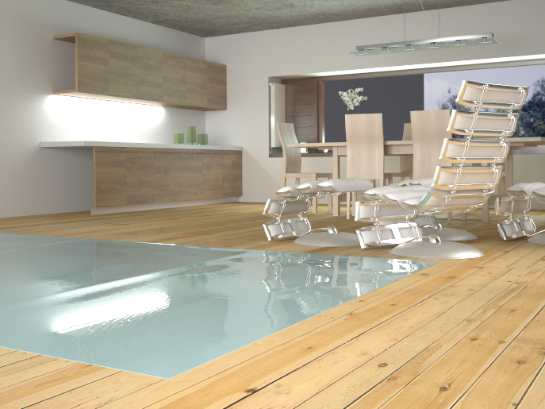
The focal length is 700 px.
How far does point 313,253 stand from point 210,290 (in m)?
1.34

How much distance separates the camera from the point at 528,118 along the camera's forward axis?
8.74 metres

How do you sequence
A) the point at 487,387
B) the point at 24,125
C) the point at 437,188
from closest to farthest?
the point at 487,387 → the point at 437,188 → the point at 24,125

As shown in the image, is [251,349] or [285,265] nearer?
[251,349]

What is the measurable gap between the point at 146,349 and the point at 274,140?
26.4 ft

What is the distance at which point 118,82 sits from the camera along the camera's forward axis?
8.16 m

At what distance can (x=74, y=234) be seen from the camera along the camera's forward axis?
17.7ft

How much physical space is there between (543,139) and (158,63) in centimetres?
476

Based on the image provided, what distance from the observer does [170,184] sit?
868 cm

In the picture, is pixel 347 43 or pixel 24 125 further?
pixel 347 43

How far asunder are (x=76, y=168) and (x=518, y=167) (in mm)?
5182

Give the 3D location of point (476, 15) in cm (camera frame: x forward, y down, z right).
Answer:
(854, -228, 245)

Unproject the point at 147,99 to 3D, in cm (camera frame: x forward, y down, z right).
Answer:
(864, -130, -156)

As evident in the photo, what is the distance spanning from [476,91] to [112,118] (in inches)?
228

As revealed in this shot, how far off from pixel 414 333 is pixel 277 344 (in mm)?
456

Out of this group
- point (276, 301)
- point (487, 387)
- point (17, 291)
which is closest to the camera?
point (487, 387)

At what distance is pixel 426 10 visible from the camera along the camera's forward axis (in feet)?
28.9

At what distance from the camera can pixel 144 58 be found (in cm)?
857

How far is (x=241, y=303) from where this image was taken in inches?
107

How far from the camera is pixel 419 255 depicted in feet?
13.4

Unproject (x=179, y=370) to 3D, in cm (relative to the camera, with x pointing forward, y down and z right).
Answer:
(183, 43, -24)

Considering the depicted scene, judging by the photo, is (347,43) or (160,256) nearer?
(160,256)

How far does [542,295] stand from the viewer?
2.90 metres
